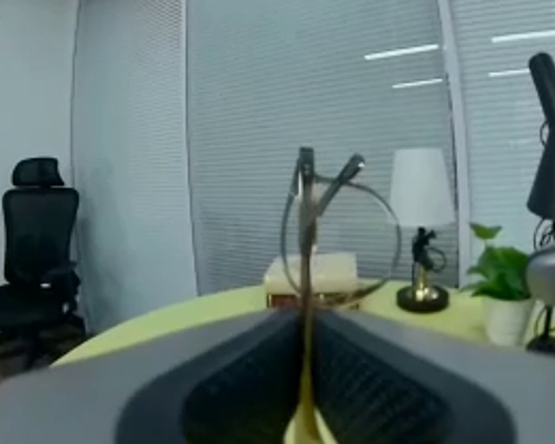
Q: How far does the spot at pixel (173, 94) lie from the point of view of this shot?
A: About 1387 millimeters
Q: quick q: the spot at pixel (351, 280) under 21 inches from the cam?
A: No
